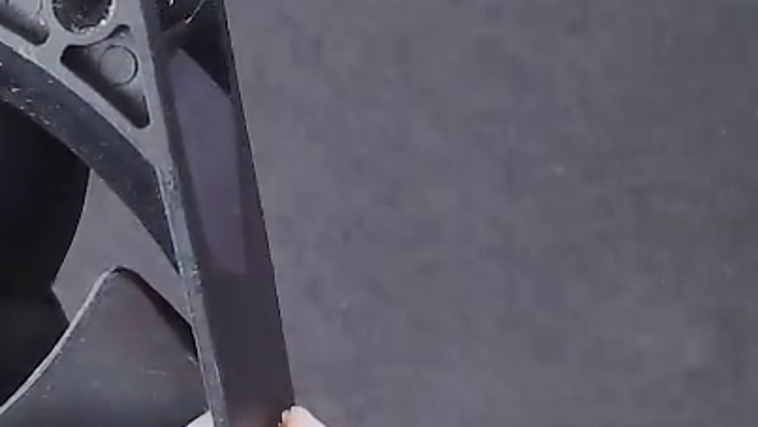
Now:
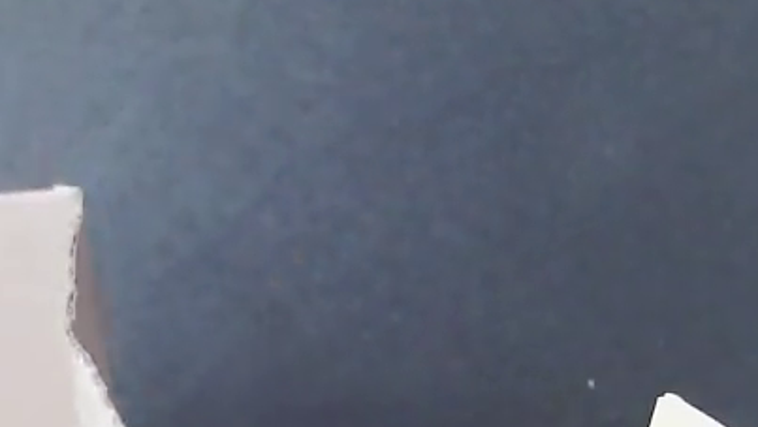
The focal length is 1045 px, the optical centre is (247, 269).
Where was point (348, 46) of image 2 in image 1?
out of view
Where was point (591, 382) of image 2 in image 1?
out of view
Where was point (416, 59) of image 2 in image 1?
out of view
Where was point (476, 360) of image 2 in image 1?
out of view
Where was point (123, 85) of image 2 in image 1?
out of view
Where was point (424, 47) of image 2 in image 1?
out of view
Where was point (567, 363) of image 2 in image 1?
out of view
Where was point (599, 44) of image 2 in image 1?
out of view
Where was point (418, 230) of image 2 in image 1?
out of view
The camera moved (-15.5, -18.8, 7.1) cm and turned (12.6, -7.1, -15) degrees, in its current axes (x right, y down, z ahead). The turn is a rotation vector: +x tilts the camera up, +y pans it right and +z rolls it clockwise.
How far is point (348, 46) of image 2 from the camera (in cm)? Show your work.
In image 1: out of view, so can't triangulate
Estimated depth ≈ 36.6 cm
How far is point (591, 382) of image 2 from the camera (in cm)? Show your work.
In image 1: out of view, so can't triangulate
Estimated depth ≈ 30.8 cm
